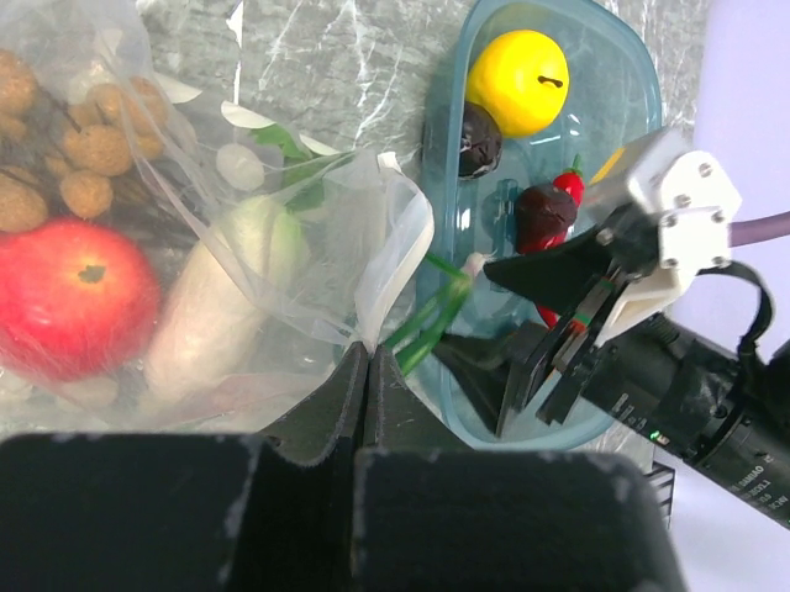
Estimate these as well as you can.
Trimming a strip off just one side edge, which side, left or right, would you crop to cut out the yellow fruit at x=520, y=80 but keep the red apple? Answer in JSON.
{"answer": "right"}
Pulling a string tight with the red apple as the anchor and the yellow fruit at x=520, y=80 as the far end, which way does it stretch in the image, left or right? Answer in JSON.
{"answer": "right"}
